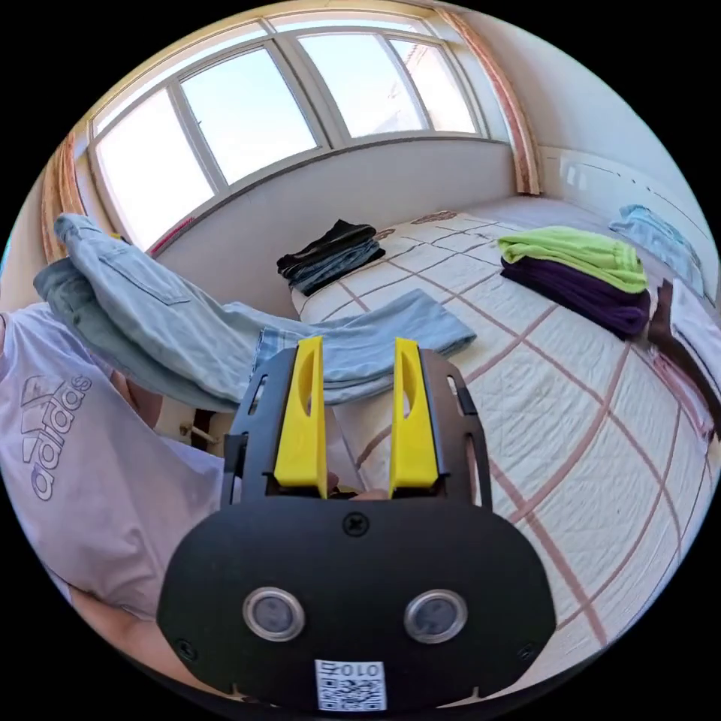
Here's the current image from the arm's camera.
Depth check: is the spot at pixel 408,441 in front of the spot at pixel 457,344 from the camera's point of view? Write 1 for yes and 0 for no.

1

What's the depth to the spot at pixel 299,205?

Around 87 cm

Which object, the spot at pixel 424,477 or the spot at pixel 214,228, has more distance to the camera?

The spot at pixel 214,228

